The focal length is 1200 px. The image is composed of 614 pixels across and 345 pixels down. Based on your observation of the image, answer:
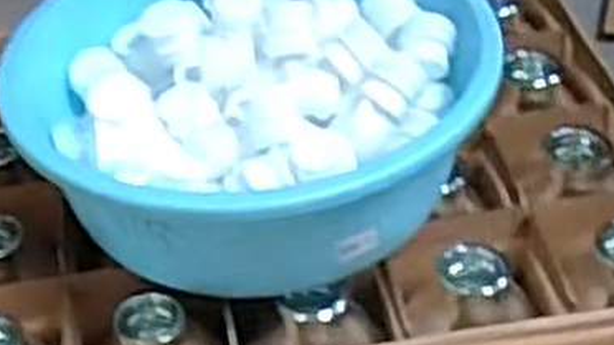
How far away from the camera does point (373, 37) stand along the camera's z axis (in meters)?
0.934

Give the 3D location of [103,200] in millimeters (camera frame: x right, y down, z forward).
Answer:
(-136, 19, 801)

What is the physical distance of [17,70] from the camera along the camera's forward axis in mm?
895

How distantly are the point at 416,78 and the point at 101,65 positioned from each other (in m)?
0.259

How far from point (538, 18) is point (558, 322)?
0.447 metres

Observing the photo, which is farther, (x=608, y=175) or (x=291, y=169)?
(x=608, y=175)

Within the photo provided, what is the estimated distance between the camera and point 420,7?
0.963 metres

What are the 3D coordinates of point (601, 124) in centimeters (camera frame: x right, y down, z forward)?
(26.1, -4.2, 107.7)

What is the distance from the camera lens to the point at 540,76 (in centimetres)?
109.5

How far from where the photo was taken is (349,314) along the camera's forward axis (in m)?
0.893

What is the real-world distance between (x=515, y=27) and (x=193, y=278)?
0.496m

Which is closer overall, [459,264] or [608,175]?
[459,264]

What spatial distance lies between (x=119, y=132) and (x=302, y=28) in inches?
6.90

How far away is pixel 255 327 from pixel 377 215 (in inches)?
6.01

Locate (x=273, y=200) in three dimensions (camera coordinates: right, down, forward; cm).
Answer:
(-2.3, 1.9, 82.4)

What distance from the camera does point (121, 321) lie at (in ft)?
2.837

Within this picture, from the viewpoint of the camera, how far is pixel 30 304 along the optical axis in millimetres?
940

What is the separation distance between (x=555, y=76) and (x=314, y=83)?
0.888ft

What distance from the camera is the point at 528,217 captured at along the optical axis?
952mm

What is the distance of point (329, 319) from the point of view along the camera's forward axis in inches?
34.89
